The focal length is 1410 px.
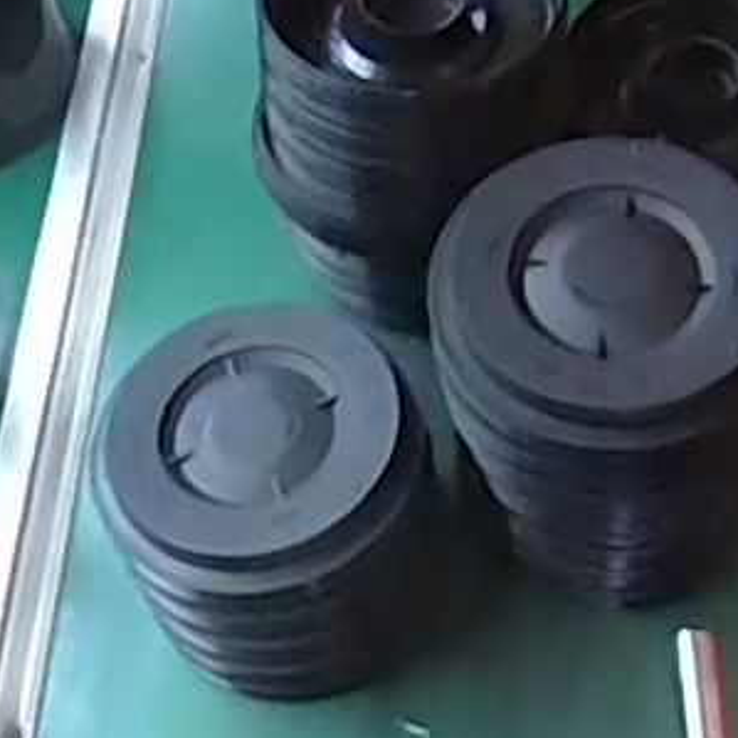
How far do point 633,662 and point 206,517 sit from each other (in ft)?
0.59

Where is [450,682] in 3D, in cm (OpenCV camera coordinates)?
(3.2, 12.4, 56.8)

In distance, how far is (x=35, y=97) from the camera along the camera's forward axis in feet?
2.51

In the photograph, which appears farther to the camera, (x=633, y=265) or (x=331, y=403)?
(x=331, y=403)

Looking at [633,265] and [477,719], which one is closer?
[633,265]

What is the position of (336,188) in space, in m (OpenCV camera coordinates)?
(-0.013, -0.073, 0.568)

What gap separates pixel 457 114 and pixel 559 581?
18.8 cm

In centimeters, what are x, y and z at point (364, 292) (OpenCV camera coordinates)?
(-0.2, -3.4, 62.6)

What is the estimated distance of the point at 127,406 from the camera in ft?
1.75

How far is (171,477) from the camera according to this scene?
0.52m

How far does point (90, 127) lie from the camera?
2.446 feet

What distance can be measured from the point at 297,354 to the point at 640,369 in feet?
0.48

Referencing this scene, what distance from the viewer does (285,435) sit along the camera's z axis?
524 millimetres

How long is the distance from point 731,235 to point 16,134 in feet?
1.45

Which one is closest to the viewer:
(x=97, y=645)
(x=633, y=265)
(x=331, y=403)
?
(x=633, y=265)

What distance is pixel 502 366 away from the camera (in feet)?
1.50

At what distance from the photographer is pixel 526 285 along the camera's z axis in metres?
0.48

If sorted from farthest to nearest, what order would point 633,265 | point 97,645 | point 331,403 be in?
point 97,645, point 331,403, point 633,265

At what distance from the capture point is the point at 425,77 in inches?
21.51

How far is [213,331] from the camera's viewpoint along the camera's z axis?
1.813ft

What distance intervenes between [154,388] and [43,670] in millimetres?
143

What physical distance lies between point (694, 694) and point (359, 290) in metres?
0.23

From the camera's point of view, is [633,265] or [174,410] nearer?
[633,265]
